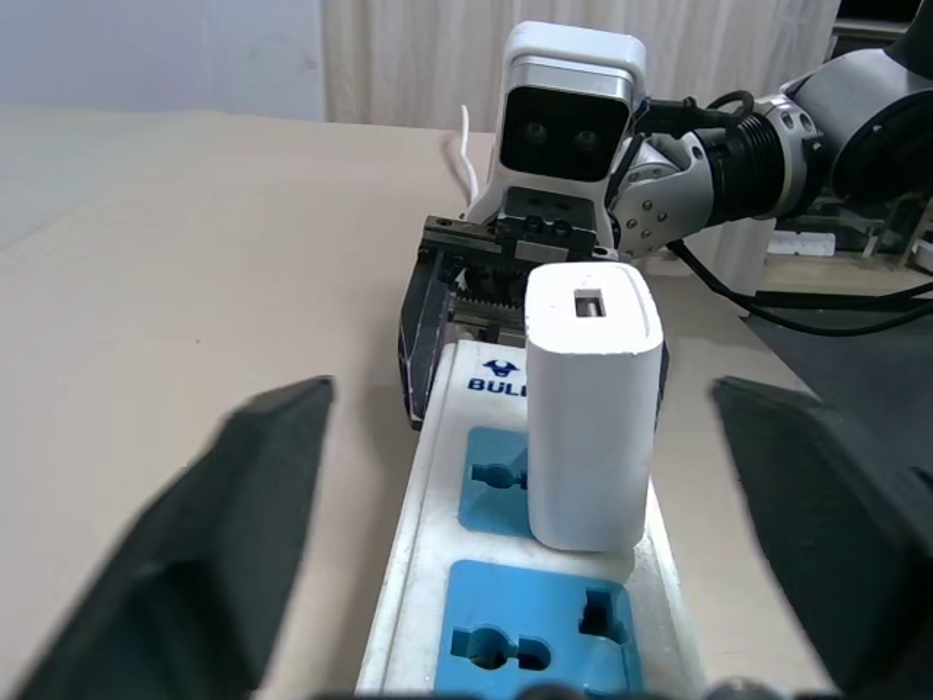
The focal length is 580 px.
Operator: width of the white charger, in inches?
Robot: 0.9
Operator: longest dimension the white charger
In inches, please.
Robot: 2.3
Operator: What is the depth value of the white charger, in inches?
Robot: 3.9
